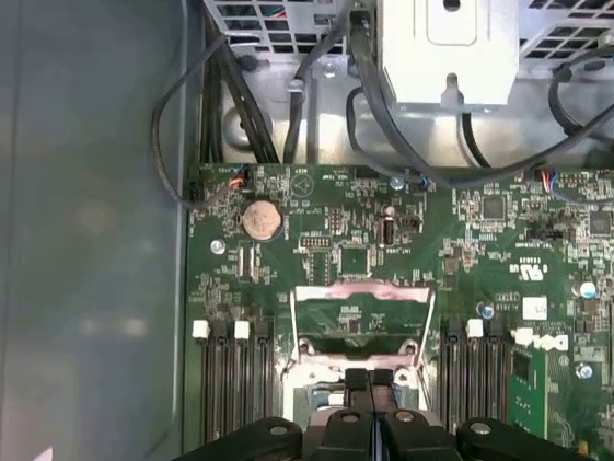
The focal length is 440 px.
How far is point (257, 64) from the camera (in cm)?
24.9
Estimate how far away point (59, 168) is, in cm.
12.3
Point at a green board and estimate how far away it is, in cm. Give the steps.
Location: (500, 248)
Edges: (187, 305), (611, 313)
Span in pixels = sqrt((611 - 187)^2 + (313 - 305)^2) = 424 px
Physical span ≈ 22.5 cm
Distance from the camera = focal length * physical span / span in pixels = 440 * 22.5 / 424 = 23.3 cm
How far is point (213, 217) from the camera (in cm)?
23.0
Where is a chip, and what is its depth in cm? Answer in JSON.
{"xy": [493, 204], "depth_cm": 23.1}
